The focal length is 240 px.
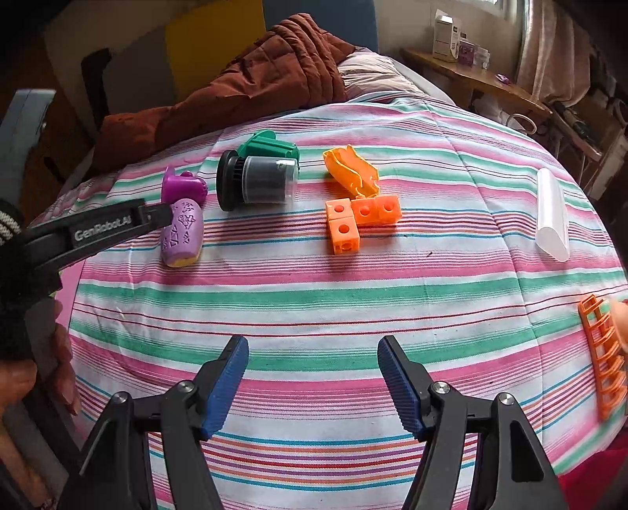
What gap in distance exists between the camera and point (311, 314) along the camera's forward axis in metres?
0.160

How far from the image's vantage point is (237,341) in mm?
109

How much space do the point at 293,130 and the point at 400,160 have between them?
148 mm

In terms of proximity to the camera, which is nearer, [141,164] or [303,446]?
[303,446]

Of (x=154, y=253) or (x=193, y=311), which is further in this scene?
(x=154, y=253)

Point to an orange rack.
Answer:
(605, 355)

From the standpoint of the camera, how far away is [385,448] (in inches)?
4.31

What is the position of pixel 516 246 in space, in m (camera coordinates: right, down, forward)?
(0.195, -0.026, 0.168)

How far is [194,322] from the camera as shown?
0.162 m

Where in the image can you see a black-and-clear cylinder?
(255,181)

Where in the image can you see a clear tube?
(552, 219)

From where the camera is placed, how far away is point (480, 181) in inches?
8.42

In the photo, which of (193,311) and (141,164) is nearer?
(193,311)

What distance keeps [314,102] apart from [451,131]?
0.718 feet

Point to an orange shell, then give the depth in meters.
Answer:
[353, 170], 0.198 meters

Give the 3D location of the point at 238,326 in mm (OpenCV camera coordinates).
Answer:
(-52, 36, 160)

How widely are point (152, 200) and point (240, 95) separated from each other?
0.661ft

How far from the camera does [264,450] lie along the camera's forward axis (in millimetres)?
115

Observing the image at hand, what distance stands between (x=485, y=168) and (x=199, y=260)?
13.41 inches

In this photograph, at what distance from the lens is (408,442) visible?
10.9 centimetres

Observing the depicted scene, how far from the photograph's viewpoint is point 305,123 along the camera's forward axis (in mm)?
283
